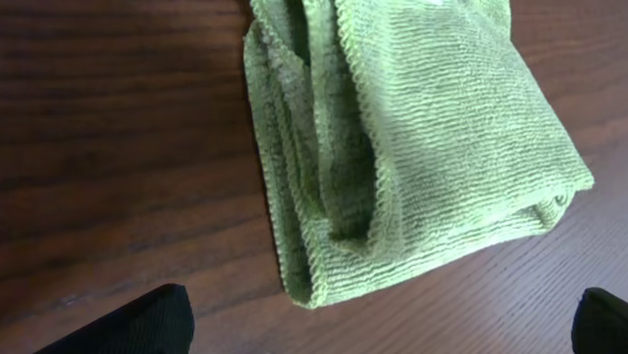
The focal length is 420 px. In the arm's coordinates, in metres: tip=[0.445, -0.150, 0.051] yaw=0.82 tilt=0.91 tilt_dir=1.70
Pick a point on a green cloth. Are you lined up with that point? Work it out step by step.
Green cloth: at (424, 168)
Where the gripper would land, going straight down: (260, 283)
Error right in the image ≈ 0.031 m
Error up in the image ≈ 0.037 m
Image right, in the arm's axes = (cos(yaw), sin(yaw)) = (cos(0.82), sin(0.82)) = (0.682, 0.731)
Image up, in the arm's axes = (-sin(yaw), cos(yaw)) = (-0.731, 0.682)
Move = error right × image right + error up × image up = 0.031 × (0.682, 0.731) + 0.037 × (-0.731, 0.682) = (-0.006, 0.048) m
New position = tip + move = (0.445, -0.150) + (-0.006, 0.048) = (0.439, -0.102) m
Length of the move = √((-0.006)² + 0.048²) = 0.048 m
Lined up (within 0.02 m)? 0.048 ≥ 0.02, so no
